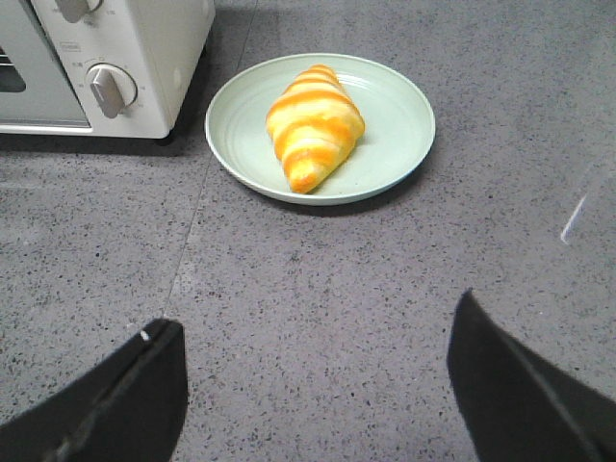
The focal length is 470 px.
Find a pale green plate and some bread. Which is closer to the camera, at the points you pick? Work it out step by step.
Pale green plate: at (395, 144), depth ≈ 41.7 cm
Bread: at (315, 125), depth ≈ 37.6 cm
Depths: 37.6 < 41.7
Answer: bread
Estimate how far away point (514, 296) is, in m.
0.325
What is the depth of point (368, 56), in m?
0.521
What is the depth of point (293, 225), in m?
0.368
